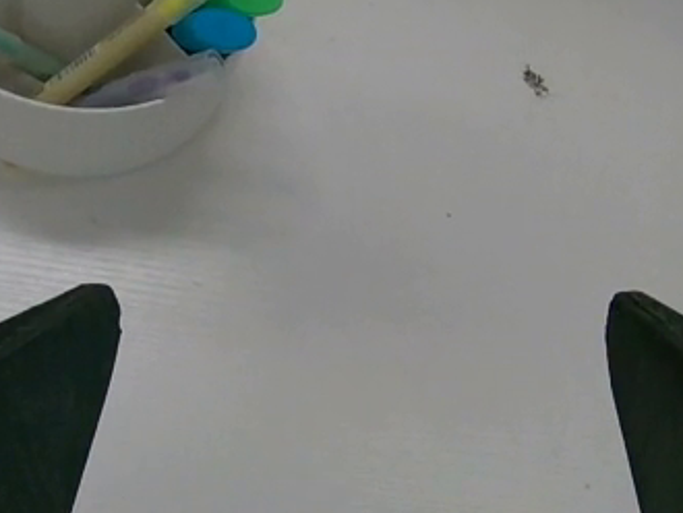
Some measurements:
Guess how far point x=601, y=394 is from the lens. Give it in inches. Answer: 17.6 inches
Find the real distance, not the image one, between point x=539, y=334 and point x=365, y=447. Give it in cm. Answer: 12.0 centimetres
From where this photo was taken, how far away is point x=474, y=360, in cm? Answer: 43.0 centimetres
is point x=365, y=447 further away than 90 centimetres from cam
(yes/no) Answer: no
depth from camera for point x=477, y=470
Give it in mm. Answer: 412 millimetres
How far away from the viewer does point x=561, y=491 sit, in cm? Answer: 42.3 centimetres
